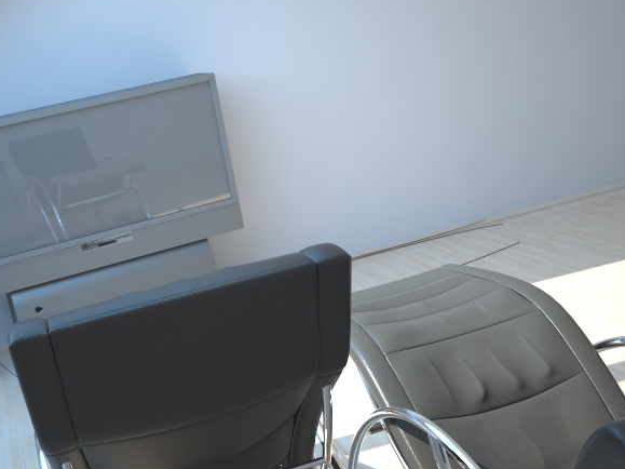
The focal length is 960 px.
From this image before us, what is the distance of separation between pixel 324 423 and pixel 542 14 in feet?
16.5

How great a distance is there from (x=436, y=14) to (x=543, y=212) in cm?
160

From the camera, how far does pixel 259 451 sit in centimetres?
244

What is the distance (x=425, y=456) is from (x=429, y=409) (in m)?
0.16

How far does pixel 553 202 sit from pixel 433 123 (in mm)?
1130

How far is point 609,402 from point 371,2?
13.0 ft

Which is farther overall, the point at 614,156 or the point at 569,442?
the point at 614,156

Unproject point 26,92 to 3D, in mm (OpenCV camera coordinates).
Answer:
(-1718, -855, 5648)

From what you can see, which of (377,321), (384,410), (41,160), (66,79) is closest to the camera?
(384,410)

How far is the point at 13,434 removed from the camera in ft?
15.0

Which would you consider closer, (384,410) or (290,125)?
(384,410)

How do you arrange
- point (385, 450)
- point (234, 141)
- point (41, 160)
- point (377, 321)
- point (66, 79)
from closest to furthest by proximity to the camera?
point (377, 321) → point (385, 450) → point (41, 160) → point (66, 79) → point (234, 141)

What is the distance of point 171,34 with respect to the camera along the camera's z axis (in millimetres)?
5890

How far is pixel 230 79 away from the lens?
6.07 metres

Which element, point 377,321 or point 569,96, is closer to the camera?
point 377,321

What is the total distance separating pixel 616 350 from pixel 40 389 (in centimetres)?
315

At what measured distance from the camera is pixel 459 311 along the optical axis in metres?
3.23

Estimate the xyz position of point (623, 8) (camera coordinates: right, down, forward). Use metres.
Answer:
(2.17, -1.59, 6.95)

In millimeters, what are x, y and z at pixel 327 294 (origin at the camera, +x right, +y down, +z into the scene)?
(32, 130, 2086)

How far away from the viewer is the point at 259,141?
6.20 meters

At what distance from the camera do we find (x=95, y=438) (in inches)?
81.1

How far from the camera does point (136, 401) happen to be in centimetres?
203

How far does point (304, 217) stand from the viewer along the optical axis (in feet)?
21.0
